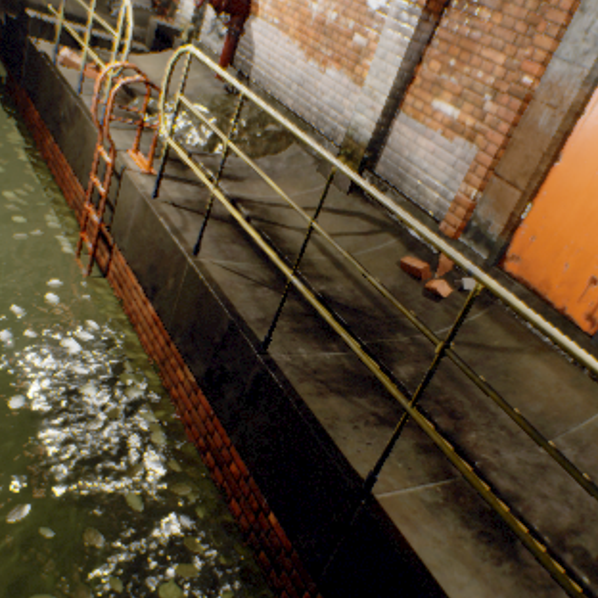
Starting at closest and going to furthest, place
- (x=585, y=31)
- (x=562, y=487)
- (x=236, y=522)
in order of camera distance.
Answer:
1. (x=562, y=487)
2. (x=236, y=522)
3. (x=585, y=31)

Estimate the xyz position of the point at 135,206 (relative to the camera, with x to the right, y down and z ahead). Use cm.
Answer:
(-148, -83, 579)

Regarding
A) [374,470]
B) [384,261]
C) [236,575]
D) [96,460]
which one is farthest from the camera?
[96,460]

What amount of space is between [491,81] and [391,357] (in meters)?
2.73

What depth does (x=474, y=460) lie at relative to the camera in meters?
3.57

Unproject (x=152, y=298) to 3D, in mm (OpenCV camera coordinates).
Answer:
(-1253, 11, 5415)

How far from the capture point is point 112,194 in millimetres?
6304

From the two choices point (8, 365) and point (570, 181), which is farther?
point (8, 365)

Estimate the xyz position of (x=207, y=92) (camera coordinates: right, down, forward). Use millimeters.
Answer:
(-1231, -2820, 8836)

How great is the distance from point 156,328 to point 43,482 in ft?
12.0

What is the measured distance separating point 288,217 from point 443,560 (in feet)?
12.7

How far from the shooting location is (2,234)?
10.9m

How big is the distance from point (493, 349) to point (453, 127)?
7.38 feet

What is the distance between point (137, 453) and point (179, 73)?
600cm

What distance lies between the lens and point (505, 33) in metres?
5.31

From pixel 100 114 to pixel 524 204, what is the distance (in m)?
4.87

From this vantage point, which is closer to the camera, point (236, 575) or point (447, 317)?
point (236, 575)

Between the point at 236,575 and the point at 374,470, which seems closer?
the point at 374,470

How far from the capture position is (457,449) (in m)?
3.67

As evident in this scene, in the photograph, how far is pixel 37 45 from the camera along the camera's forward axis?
900 cm

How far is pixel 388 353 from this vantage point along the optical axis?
14.4ft

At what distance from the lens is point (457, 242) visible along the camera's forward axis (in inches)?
216

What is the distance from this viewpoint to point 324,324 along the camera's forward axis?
184 inches
